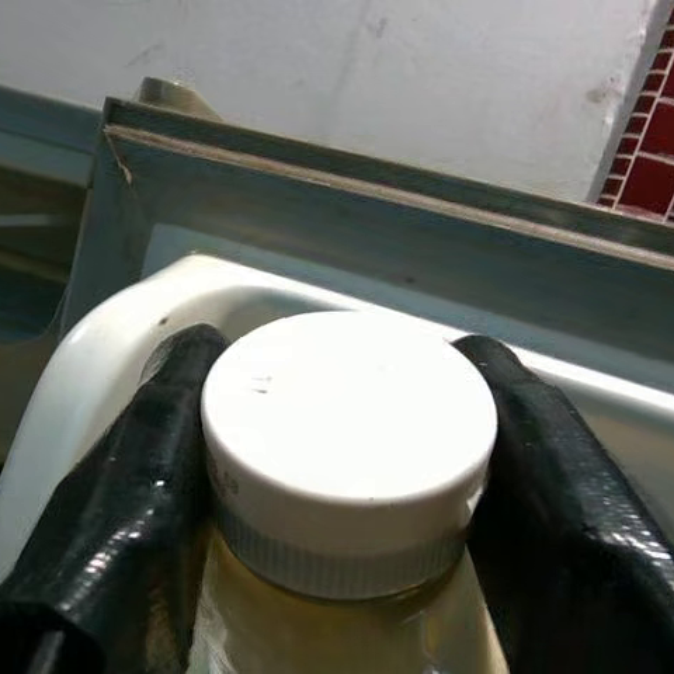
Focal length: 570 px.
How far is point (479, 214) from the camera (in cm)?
16.2
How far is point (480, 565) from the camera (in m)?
0.075
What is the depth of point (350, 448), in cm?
6.5
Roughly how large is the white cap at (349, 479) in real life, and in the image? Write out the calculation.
True size ≈ 4.0 cm
Edges: (349, 312), (349, 597)
Size in the image = 597 - 312 = 285 px
